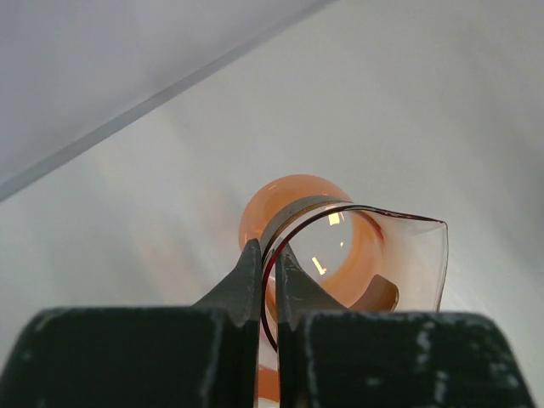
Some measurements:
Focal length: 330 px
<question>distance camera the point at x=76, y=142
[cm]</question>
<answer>44.8 centimeters</answer>
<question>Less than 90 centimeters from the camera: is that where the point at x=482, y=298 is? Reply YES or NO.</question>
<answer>YES</answer>
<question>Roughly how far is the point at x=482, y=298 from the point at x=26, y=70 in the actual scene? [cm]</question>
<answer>55.3 centimeters</answer>
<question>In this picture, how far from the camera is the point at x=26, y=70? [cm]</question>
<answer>32.2 centimeters</answer>
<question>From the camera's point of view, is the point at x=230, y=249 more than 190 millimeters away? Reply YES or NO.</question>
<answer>YES</answer>
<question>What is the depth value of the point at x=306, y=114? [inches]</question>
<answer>17.5 inches</answer>
